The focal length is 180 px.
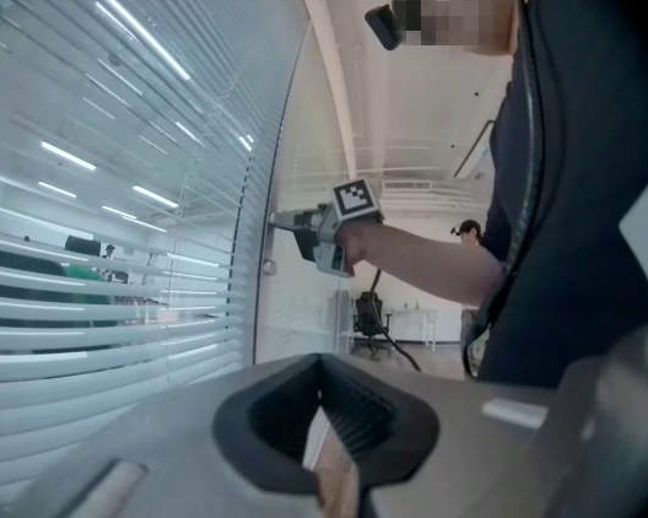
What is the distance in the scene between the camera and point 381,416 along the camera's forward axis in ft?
0.19

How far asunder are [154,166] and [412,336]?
4.11 metres

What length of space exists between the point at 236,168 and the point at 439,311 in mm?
4110

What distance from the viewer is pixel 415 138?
105.44 inches

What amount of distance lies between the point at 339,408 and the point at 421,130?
3.62 m

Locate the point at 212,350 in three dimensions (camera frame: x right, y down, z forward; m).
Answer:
(-0.168, 0.141, 0.235)

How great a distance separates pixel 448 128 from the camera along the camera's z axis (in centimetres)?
234.9

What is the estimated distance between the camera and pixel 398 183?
3678 millimetres

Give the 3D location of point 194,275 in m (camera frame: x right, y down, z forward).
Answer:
(-0.177, 0.022, 0.218)

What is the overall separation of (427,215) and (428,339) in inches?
100.50

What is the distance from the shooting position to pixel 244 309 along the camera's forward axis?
1.022 ft

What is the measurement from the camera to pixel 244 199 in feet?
1.04

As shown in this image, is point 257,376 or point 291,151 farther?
point 291,151

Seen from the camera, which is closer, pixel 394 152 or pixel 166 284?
pixel 166 284

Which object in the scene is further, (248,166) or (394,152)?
(394,152)

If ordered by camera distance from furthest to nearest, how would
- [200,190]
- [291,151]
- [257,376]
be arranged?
[291,151], [200,190], [257,376]

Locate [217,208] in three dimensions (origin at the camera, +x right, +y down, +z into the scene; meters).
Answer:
(-0.165, -0.082, 0.258)

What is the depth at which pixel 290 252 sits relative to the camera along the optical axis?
510 mm

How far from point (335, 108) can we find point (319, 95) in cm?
52.8

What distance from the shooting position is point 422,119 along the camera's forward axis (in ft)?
7.61

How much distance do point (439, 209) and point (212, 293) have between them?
4.37 metres

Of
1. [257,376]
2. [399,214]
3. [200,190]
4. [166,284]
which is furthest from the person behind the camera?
[399,214]

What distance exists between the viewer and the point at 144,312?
0.475 ft
